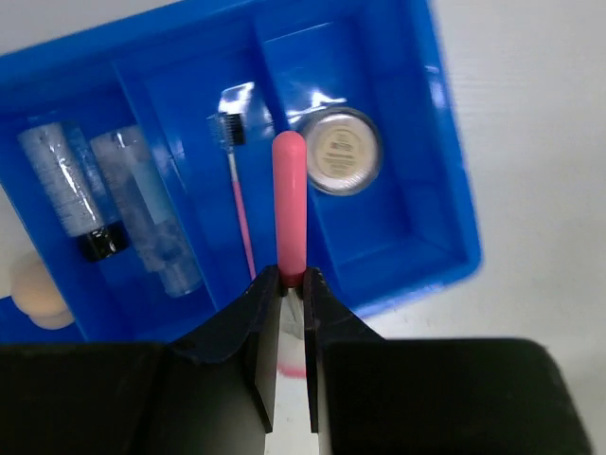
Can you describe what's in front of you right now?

I'm looking down at a blue tray with dividers, resting on a pale surface. It holds some clear containers, a thin brush and a small round container, and there's a beige rounded object at the left edge. My dark gripper is at the bottom of the view, with a pink stick-shaped item between its fingers.

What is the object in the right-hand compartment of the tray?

It's a small round container with a pale label and a silvery rim.

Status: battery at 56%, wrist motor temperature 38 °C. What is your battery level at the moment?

It's at 56%.

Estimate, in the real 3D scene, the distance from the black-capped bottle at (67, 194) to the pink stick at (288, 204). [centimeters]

17.6 cm.

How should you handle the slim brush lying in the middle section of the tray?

Grip it gently by its thin handle.

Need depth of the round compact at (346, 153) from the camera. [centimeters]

26.2 cm.

